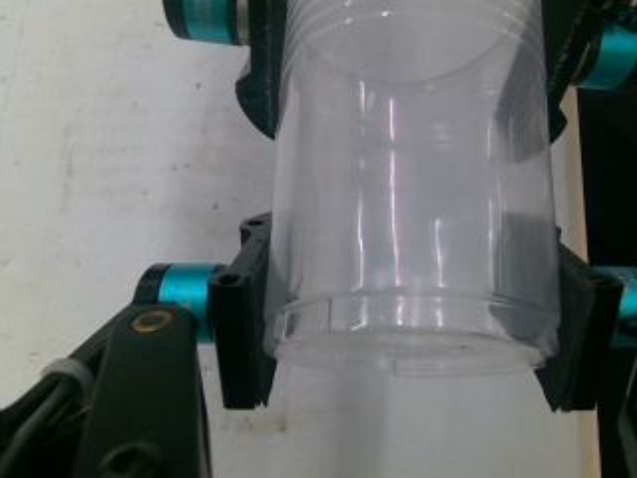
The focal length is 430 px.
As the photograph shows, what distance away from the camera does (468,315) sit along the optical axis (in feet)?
0.23

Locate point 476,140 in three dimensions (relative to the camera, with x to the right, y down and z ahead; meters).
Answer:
(0.029, -0.018, 0.077)

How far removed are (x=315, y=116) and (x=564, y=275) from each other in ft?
0.19

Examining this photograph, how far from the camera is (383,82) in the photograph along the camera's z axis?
0.08 meters

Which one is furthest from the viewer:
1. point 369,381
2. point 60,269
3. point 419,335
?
point 60,269

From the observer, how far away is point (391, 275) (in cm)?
7.3

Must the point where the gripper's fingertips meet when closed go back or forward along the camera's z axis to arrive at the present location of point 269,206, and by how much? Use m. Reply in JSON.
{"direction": "forward", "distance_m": 0.113}

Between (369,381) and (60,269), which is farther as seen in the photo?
(60,269)

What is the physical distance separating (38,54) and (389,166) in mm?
256

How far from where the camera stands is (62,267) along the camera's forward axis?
0.735 ft

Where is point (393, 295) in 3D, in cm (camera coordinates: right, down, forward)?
(1.3, 1.0, 7.2)

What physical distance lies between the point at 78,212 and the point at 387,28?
0.666 feet

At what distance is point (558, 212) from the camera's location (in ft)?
0.71

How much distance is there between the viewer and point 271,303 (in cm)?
8.6

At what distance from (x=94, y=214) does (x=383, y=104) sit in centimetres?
19.6

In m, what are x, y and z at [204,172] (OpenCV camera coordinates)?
(-0.059, -0.035, 0.230)

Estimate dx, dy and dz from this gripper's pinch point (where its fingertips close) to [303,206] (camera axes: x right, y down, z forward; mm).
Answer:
(-23, -13, -27)

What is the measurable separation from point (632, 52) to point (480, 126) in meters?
0.05

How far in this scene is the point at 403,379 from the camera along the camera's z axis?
202mm

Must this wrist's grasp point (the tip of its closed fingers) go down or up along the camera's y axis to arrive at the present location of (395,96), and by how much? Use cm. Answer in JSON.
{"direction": "up", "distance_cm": 3.3}

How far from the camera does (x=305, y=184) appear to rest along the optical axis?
84mm

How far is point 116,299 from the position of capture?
219 mm

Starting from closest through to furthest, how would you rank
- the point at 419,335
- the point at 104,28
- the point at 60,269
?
the point at 419,335
the point at 60,269
the point at 104,28

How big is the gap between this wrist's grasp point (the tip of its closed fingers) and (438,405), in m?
0.12

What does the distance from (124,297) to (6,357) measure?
60mm

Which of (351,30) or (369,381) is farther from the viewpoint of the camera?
(369,381)

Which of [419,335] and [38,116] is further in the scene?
[38,116]
